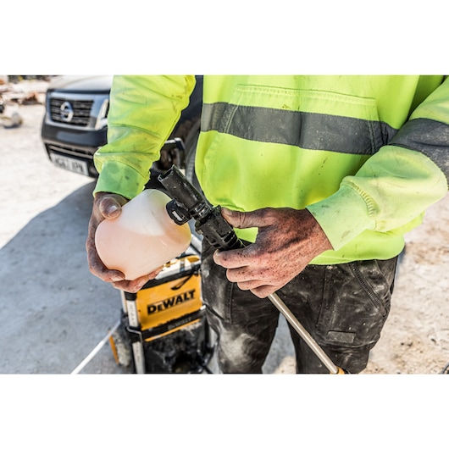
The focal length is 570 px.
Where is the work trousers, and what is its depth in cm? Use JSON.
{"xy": [312, 302], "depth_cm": 106.7}
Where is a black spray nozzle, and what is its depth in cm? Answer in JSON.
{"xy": [197, 211], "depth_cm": 92.9}
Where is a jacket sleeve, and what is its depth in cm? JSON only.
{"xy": [139, 129], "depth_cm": 106.9}
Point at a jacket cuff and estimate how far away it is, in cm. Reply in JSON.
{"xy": [342, 216], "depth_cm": 86.8}
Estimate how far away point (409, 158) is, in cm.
85.5
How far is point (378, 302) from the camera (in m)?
1.043
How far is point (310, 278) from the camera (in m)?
1.052
